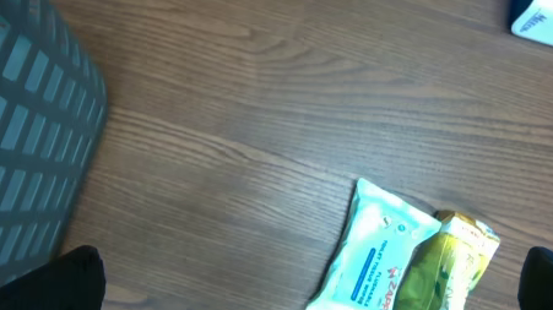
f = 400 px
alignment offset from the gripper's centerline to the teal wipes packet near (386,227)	Right by 7.5cm, down by 17.4cm.
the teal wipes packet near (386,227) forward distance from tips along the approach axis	22.4cm.
